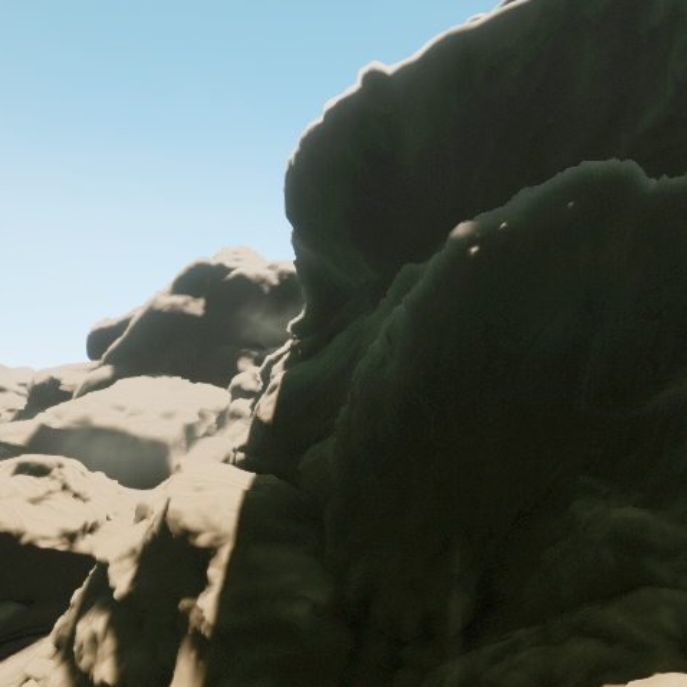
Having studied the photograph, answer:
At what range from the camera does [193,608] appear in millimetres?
25286

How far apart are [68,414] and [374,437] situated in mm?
68810

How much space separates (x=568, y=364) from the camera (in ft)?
68.5

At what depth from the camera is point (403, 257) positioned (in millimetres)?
40997

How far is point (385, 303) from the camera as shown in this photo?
36987mm

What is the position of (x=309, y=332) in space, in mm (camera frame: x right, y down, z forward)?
(-3938, -1154, 55214)

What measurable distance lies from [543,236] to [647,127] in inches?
1095

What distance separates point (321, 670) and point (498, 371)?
16.8 meters

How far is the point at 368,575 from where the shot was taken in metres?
24.1

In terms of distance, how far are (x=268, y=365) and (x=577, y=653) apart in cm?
5284

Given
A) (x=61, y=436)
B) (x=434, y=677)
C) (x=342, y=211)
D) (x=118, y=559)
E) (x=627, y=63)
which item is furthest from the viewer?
(x=61, y=436)

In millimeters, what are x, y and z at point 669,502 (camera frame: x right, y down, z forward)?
(11980, 5854, 16172)

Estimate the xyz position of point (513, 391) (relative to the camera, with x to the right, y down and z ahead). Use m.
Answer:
(7.89, 2.26, 20.87)

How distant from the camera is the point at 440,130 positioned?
39112 mm

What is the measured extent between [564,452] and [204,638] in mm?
21099

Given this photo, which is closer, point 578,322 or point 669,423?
point 669,423

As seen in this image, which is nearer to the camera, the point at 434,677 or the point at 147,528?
the point at 434,677

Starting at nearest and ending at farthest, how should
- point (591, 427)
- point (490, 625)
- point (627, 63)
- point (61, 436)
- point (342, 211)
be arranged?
point (490, 625) < point (591, 427) < point (627, 63) < point (342, 211) < point (61, 436)

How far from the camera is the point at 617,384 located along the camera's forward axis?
19131 millimetres

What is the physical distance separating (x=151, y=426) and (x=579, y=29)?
71.4 m

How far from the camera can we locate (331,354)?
45047 millimetres

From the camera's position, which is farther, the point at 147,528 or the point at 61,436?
the point at 61,436

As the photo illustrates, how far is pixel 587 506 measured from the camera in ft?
62.6
